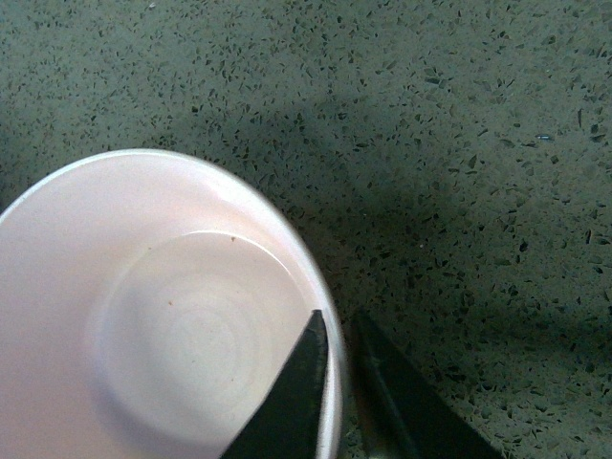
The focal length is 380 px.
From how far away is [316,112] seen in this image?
0.448ft

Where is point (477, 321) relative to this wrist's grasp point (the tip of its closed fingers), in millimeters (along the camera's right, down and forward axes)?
(43, 4, 13)

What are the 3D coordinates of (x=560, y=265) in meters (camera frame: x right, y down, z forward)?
(0.073, 0.009, 0.108)

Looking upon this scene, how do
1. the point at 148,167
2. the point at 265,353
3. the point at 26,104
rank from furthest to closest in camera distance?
the point at 26,104 → the point at 265,353 → the point at 148,167

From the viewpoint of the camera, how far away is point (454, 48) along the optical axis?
0.415ft

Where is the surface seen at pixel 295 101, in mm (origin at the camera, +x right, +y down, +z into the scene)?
(-4, -49, 140)

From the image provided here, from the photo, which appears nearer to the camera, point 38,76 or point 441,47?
point 441,47

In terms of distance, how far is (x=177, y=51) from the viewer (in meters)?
0.161

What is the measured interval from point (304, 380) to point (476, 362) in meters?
0.066

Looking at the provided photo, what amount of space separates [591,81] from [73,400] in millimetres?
198

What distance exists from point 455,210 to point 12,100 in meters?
0.211

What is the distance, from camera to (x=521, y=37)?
0.121m

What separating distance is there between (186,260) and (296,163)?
0.174 ft

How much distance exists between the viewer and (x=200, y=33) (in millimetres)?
160

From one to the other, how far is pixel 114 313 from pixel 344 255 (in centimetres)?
9.0

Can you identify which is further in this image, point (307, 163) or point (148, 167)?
point (307, 163)

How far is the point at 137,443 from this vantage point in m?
0.133

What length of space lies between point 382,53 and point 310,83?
0.028 meters

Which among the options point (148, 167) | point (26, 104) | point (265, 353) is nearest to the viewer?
point (148, 167)

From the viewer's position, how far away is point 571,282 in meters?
0.107

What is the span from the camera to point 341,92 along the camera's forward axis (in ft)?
0.443

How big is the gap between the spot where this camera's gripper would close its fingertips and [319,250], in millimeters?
34

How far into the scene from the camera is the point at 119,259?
0.462 ft

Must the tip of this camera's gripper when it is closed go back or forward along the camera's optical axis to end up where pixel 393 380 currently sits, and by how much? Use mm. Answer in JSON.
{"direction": "back", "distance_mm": 28}

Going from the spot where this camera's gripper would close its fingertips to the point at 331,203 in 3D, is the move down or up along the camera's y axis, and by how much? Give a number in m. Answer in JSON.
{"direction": "up", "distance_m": 0.033}

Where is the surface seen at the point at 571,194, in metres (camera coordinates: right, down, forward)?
(0.076, -0.011, 0.109)

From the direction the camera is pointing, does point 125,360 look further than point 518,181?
Yes
